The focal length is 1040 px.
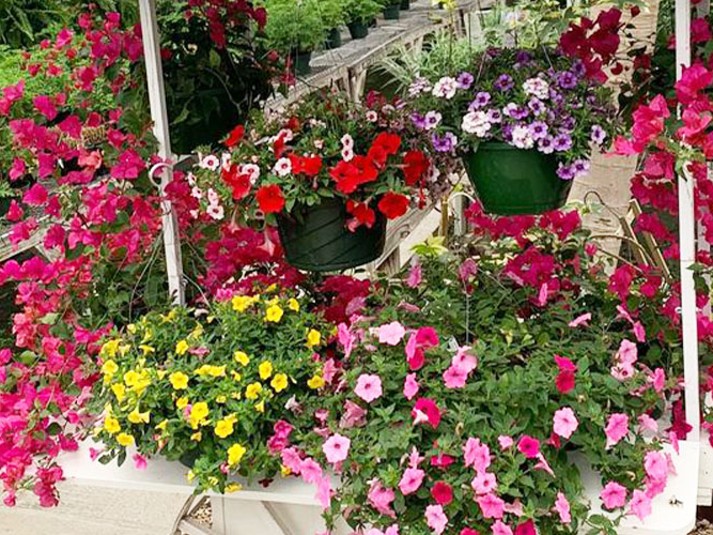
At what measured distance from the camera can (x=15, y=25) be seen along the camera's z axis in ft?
10.5

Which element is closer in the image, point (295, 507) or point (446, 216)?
point (295, 507)

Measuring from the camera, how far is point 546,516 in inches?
50.3

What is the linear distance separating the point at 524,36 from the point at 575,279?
1586 millimetres

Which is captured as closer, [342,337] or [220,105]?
[342,337]

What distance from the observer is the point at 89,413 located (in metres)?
1.53

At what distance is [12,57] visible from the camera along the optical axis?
5.11 meters

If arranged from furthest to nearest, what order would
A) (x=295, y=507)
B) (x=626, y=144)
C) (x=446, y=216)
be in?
(x=446, y=216) > (x=295, y=507) > (x=626, y=144)

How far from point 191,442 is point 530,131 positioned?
1.99 feet

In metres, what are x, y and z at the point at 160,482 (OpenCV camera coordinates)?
(-0.27, 0.30, 1.45)

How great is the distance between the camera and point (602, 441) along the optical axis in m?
1.29

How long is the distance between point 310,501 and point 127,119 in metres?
0.67

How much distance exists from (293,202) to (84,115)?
0.51 metres

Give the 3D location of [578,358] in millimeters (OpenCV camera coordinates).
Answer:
(299, 123, 1384)

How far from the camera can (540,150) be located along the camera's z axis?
4.50 feet

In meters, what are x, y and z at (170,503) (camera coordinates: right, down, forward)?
(-0.52, 0.66, 2.92)

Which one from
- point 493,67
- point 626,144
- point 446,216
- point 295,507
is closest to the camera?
point 626,144

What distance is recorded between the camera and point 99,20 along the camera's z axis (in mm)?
1922

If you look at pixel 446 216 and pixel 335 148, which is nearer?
pixel 335 148

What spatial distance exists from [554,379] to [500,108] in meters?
0.37

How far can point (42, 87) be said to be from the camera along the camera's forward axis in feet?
14.3

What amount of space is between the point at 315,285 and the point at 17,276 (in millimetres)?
478

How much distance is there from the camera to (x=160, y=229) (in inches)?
67.3
